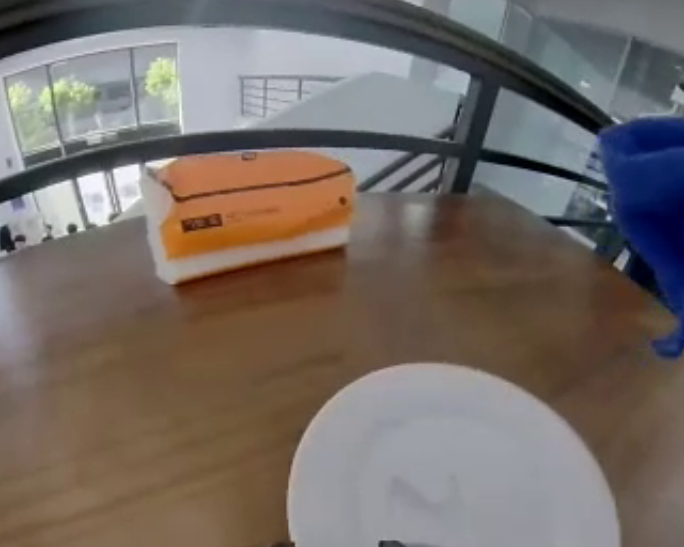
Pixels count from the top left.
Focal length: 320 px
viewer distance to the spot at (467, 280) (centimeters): 29.8
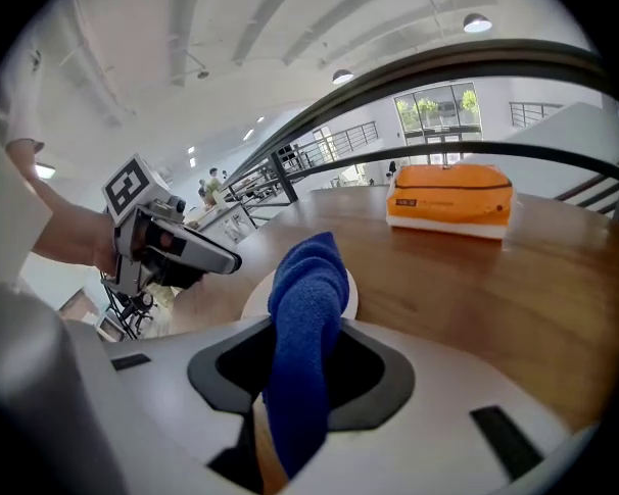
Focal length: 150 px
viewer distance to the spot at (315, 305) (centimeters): 7.2
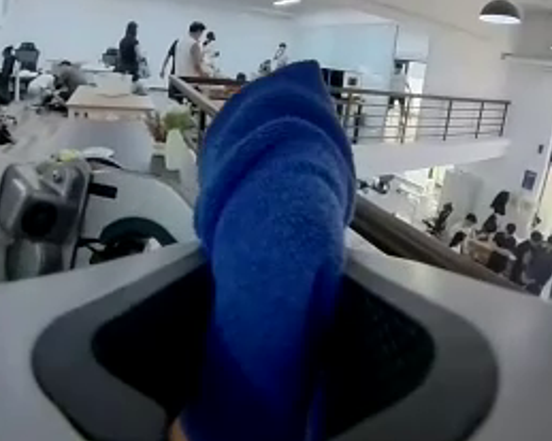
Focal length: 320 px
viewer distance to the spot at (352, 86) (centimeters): 472.3
